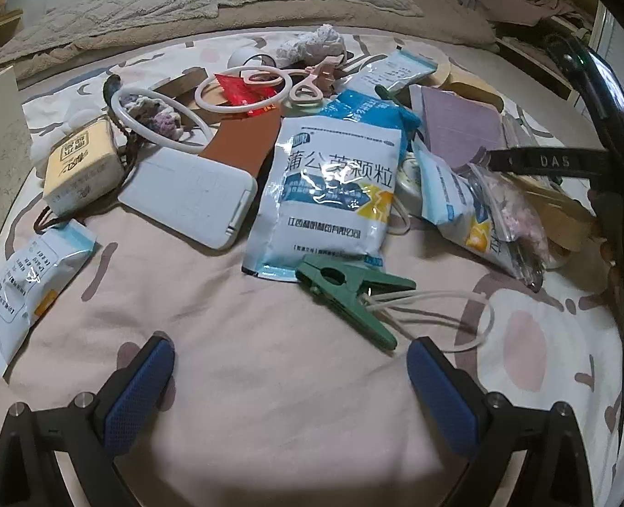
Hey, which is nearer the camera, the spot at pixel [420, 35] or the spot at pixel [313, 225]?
the spot at pixel [313, 225]
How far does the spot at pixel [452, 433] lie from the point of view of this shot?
approximately 65 millimetres
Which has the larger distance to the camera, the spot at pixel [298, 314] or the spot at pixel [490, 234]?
the spot at pixel [490, 234]
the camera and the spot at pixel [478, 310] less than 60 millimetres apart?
no
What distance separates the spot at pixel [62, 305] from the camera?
approximately 94 millimetres
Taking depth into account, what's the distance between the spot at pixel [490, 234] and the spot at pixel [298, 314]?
approximately 113 millimetres
